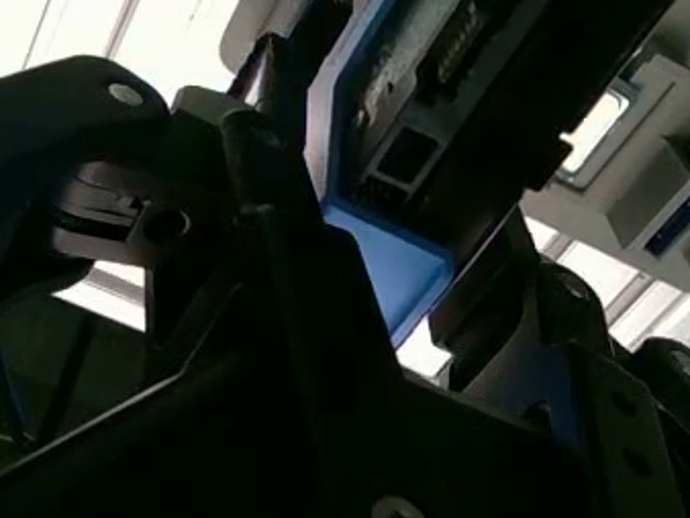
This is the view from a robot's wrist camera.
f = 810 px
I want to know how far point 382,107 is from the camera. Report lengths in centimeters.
Estimated at 11.5 cm.
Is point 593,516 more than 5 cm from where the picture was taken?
yes
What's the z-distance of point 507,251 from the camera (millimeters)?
126 mm.
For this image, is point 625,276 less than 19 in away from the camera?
yes
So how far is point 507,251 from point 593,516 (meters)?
My estimate is 0.054 m.
